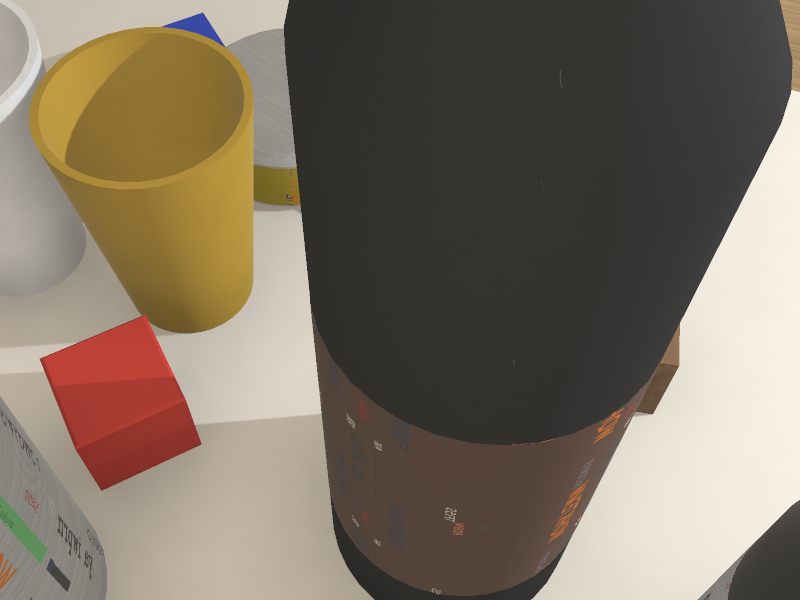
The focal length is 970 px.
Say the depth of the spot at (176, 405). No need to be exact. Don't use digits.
Thirty-four centimetres.
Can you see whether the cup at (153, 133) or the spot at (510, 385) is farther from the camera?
The cup at (153, 133).
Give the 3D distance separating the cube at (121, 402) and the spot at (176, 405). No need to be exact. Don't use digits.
Two centimetres.
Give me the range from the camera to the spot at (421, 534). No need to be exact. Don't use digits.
Twenty-seven centimetres.
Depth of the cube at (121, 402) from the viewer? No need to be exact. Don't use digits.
Thirty-four centimetres.
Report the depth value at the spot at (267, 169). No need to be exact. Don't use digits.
Forty-two centimetres.
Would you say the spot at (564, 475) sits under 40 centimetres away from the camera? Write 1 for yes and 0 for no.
1
